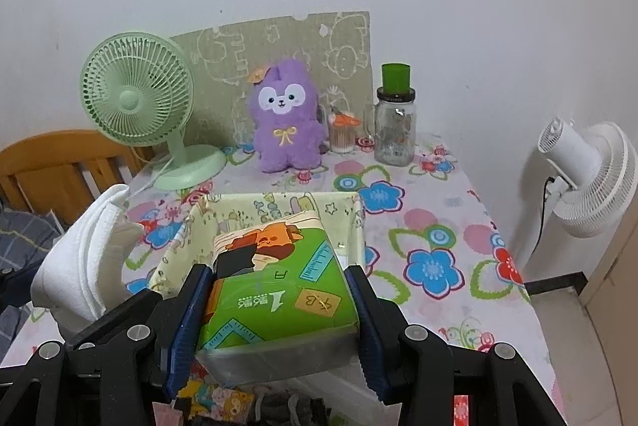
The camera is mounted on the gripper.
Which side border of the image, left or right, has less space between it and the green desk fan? Left.
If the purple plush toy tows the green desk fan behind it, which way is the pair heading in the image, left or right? Right.
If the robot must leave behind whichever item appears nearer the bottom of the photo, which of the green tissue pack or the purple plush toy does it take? The purple plush toy.
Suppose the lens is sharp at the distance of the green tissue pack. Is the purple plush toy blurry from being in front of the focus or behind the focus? Behind the focus.
